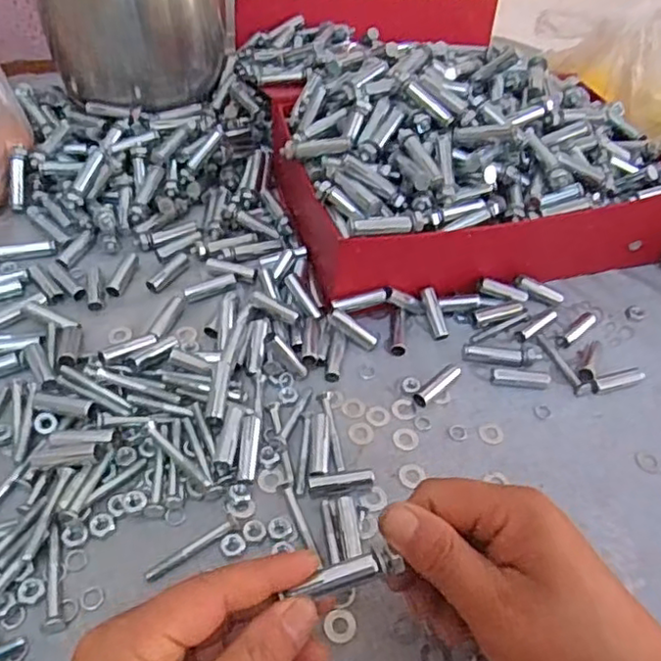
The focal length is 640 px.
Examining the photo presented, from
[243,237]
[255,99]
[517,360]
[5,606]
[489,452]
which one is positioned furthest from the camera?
[255,99]

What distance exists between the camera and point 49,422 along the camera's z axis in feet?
1.31

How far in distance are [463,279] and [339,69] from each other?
198mm

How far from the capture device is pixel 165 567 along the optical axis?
0.35m

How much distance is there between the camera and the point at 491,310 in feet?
1.59

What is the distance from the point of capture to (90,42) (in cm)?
56.0

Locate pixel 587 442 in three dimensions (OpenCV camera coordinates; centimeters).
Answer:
(17.1, 7.4, 42.6)

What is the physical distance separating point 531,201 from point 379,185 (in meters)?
0.11

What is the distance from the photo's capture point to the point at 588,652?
0.25 metres

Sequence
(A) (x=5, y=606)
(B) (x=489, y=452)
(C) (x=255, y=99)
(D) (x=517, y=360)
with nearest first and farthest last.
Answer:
1. (A) (x=5, y=606)
2. (B) (x=489, y=452)
3. (D) (x=517, y=360)
4. (C) (x=255, y=99)

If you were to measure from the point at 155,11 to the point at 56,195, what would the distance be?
18.3 centimetres

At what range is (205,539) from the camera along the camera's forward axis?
358mm

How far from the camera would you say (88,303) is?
1.529 feet

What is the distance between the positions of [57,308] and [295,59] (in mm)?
326

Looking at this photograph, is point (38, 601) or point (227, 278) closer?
point (38, 601)

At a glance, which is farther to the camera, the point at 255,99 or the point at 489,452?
the point at 255,99

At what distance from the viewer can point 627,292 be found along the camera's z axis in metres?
0.53

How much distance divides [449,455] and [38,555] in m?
0.24

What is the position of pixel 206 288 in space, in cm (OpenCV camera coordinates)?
(-9.4, -3.2, 48.7)

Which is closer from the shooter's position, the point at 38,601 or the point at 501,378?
the point at 38,601

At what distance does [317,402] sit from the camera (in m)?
0.42

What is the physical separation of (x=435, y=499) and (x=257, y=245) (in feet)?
0.95

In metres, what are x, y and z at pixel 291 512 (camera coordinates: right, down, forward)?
(-0.023, 0.106, 0.374)
